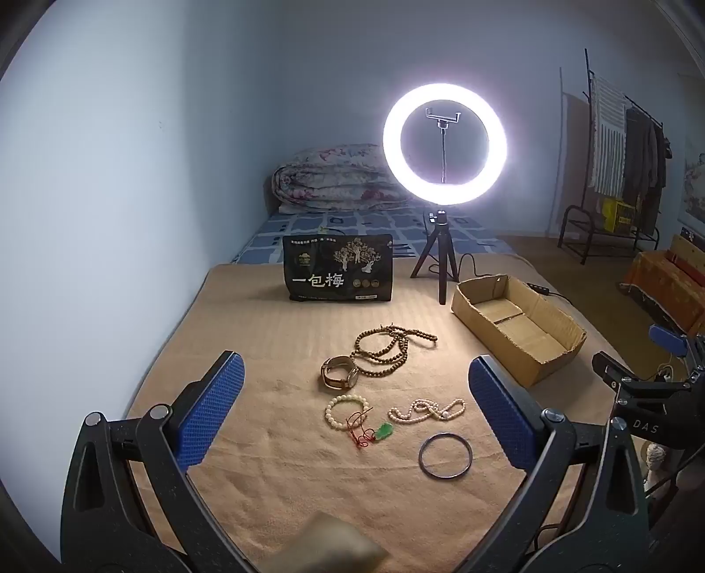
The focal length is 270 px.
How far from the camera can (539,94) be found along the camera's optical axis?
1.333m

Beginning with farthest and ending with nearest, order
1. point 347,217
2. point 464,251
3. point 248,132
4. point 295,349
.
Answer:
point 347,217 > point 248,132 > point 464,251 > point 295,349

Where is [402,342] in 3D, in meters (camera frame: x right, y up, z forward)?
(0.087, -0.114, 0.466)

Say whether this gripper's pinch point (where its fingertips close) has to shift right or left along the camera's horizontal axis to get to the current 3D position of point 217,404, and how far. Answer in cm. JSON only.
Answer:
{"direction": "left", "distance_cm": 5.0}

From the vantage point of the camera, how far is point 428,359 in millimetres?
433

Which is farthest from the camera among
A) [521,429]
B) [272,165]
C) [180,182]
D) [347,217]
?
[272,165]

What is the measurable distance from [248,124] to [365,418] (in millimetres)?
1100

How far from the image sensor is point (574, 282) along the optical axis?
4.119 feet

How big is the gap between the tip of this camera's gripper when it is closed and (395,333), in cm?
37.0

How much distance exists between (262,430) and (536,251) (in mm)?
2040

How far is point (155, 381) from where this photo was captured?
1.176 feet

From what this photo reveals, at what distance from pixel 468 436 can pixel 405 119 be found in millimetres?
550

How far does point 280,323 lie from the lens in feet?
1.717

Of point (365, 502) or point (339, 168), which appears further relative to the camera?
point (339, 168)

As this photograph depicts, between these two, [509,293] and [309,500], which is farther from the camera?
[509,293]

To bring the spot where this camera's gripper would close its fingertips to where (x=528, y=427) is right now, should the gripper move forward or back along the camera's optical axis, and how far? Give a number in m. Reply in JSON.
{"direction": "back", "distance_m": 0.071}

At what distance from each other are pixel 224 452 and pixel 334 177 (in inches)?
46.66

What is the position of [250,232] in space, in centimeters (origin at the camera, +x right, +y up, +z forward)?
(-42.2, 18.7, 103.8)

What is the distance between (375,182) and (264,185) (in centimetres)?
53.4

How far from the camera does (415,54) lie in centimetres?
125.7

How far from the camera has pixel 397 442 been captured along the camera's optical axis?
0.987 ft

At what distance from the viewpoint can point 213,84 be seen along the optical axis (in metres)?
0.576

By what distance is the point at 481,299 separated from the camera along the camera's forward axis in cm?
56.0

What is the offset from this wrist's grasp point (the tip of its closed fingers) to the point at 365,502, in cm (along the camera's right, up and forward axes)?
(1.4, -21.9, 9.9)

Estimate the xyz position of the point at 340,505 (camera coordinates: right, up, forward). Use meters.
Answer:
(-0.015, -0.256, 0.226)

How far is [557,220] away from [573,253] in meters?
0.381
